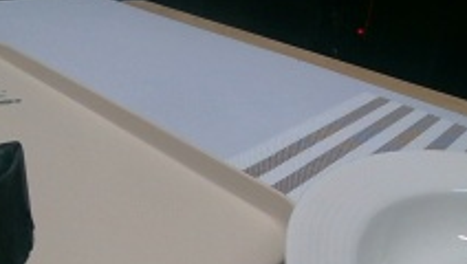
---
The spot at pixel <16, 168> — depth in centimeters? 7.9
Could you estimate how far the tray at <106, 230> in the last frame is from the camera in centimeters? 23.9
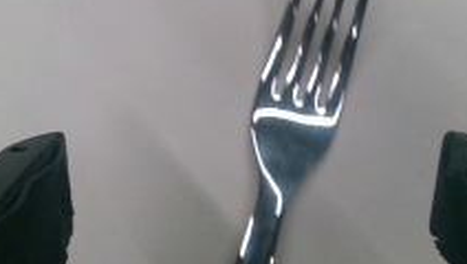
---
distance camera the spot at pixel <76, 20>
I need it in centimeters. 15.1
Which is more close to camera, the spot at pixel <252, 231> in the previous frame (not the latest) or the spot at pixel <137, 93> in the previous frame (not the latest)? spot at pixel <252, 231> in the previous frame (not the latest)
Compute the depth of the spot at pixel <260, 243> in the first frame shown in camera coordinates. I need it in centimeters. 24.3
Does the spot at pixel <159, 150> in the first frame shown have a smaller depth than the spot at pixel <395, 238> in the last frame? no
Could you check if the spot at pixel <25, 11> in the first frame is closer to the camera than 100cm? yes
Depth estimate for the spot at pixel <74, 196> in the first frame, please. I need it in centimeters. 26.1
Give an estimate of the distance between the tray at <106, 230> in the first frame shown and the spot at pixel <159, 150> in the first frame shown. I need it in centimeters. 8.4
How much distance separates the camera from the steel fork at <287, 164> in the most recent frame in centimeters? 14.1
